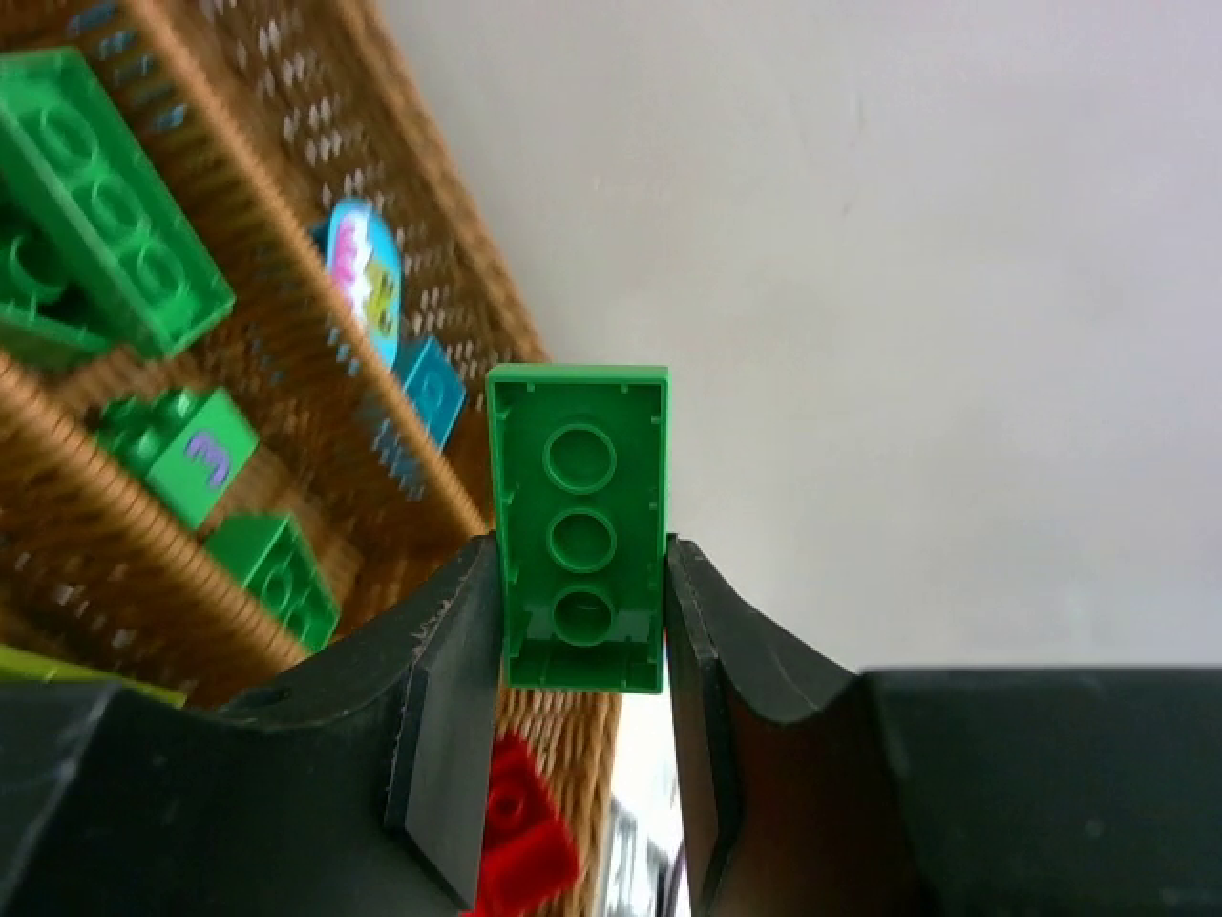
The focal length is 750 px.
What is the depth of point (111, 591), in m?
0.160
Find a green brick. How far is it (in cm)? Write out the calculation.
Pixel: (577, 497)
Edge pixels: (497, 529), (665, 529)
Span in pixels = 665 − 497 = 168 px
Actual span ≈ 3.1 cm
Distance from the camera = focal length × actual span / span in pixels = 750 × 3.1 / 168 = 13.8 cm
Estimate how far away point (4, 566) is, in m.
0.158
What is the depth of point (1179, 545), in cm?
53.1
